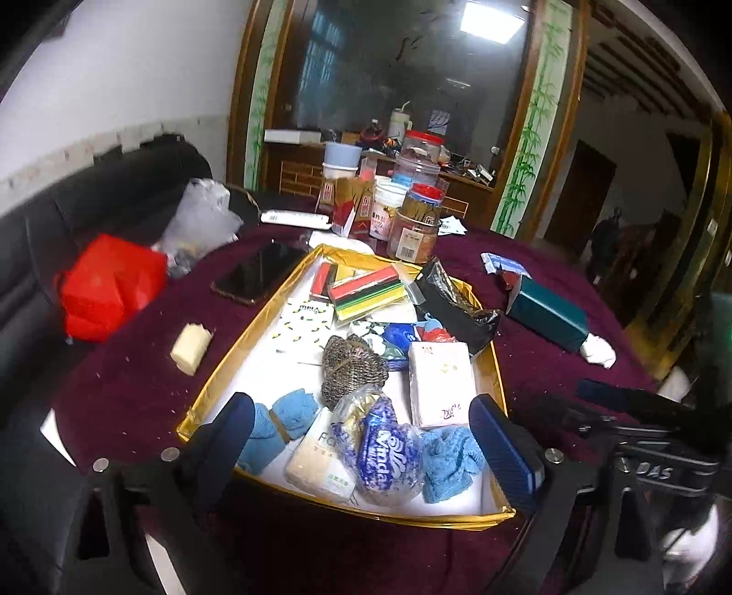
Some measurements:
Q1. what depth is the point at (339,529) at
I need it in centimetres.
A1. 15.0cm.

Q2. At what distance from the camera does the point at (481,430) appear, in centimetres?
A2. 9.7cm.

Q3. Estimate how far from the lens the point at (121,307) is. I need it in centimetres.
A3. 49.1cm.

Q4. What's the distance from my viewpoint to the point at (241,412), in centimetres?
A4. 9.7cm.

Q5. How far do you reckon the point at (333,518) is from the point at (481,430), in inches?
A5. 5.1in.

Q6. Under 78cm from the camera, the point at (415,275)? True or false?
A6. True.

